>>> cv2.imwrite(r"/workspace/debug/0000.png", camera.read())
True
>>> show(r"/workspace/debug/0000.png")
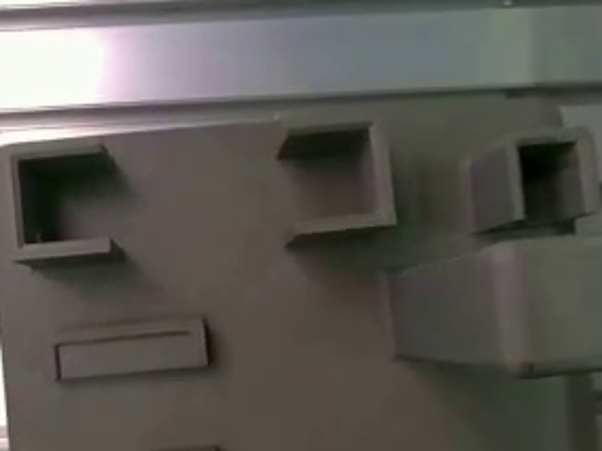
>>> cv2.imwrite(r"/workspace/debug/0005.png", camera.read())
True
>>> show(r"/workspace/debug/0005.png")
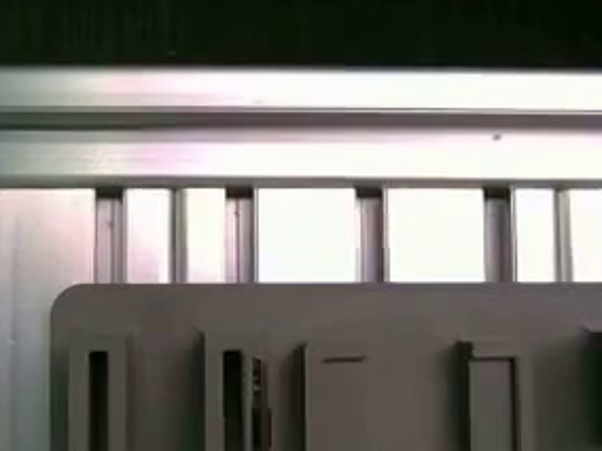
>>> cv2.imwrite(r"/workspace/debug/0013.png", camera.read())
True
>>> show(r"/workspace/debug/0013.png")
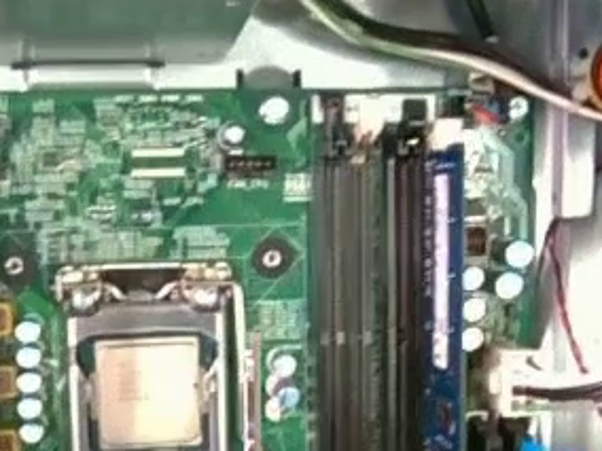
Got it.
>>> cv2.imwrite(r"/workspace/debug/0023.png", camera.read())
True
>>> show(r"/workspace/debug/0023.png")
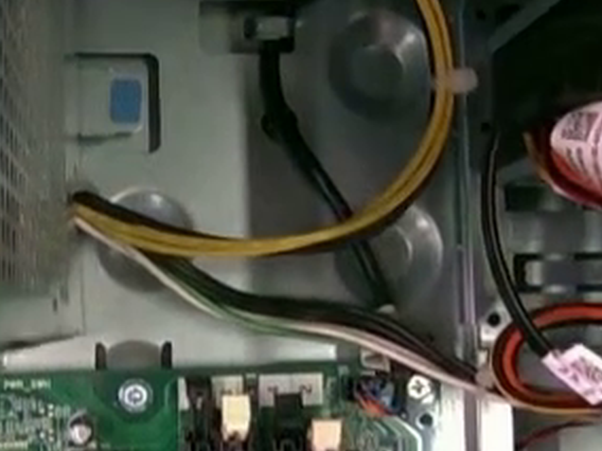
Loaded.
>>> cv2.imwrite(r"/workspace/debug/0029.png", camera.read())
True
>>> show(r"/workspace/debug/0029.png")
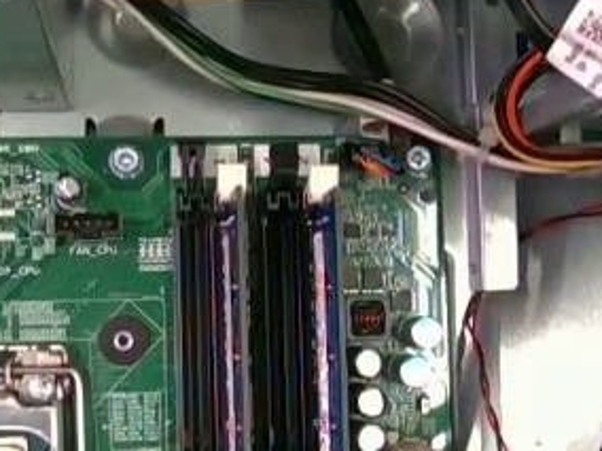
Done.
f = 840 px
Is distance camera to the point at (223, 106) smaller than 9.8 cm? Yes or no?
no

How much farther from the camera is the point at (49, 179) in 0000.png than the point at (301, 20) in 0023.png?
5.8 cm

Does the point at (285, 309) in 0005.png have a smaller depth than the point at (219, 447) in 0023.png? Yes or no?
no

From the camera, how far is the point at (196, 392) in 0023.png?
20.4 cm

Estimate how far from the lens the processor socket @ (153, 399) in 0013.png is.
23.8 cm

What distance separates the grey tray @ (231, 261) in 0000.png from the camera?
30.9 cm

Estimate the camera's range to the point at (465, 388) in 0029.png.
22.3 cm

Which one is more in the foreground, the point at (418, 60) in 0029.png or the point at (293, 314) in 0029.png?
the point at (293, 314) in 0029.png

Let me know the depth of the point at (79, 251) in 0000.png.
26.5 cm

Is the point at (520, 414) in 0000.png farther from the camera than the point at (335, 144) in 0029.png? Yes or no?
yes

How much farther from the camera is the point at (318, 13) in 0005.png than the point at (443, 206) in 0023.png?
84.7 cm

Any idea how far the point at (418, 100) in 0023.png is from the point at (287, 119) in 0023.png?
3.8 cm

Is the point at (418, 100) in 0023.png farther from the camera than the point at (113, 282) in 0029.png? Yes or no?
yes

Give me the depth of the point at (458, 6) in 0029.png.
23.4 cm

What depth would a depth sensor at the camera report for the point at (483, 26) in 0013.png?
26.6 cm

